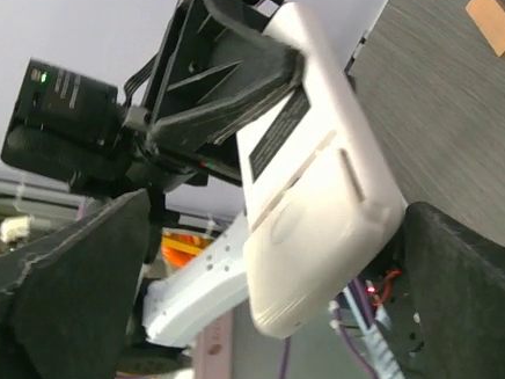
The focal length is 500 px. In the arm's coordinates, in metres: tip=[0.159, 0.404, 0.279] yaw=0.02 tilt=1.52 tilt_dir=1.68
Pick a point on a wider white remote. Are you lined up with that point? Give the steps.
Wider white remote: pixel (310, 161)
Spot straight below the gripper: (283, 210)
Error right in the picture ≈ 0.010 m
Error up in the picture ≈ 0.012 m
Picture right, in the arm's axes = (cos(yaw), sin(yaw)) = (cos(0.02), sin(0.02)) = (1.000, 0.020)
Picture up, in the arm's axes = (-sin(yaw), cos(yaw)) = (-0.020, 1.000)
Move = error right * picture right + error up * picture up = 0.010 * (1.000, 0.020) + 0.012 * (-0.020, 1.000) = (0.010, 0.012) m
Target = tip + move = (0.159, 0.404) + (0.010, 0.012) = (0.169, 0.416) m
Distance to move = sqrt(0.010^2 + 0.012^2) = 0.016 m
Lined up (within 0.02 m)? 0.016 < 0.02, so yes
